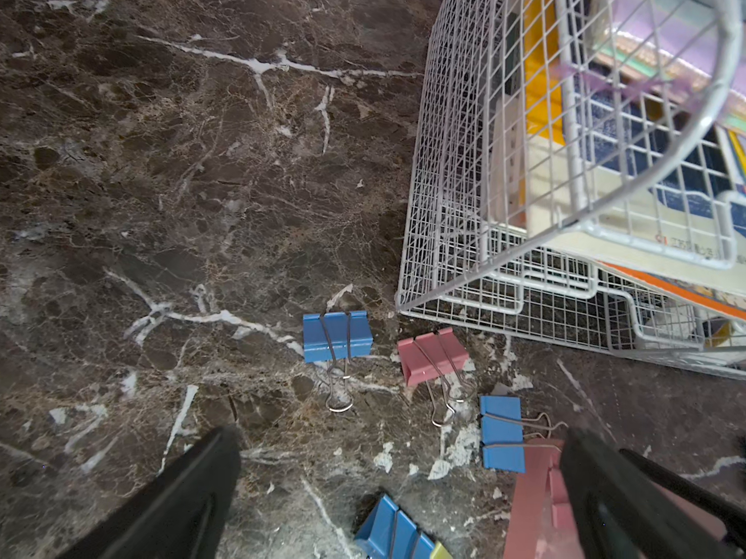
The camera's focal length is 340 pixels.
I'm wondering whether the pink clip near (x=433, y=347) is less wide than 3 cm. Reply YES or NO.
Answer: NO.
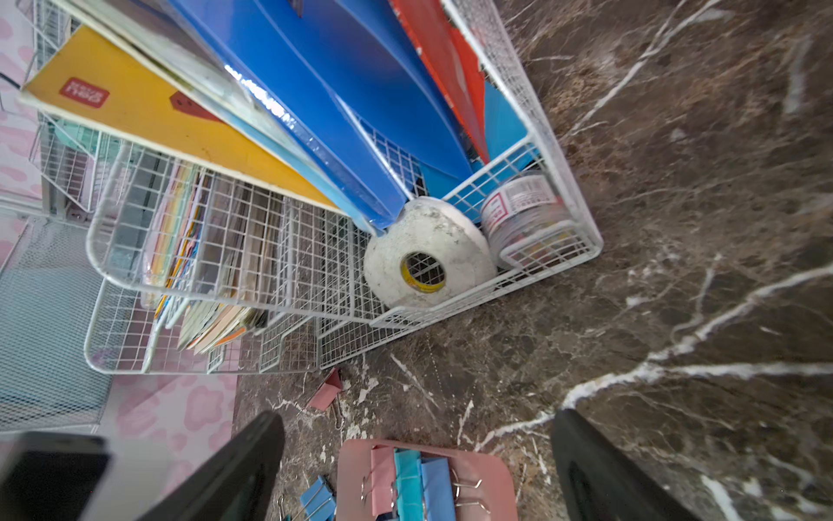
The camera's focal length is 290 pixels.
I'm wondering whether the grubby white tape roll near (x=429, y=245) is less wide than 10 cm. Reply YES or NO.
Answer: YES.
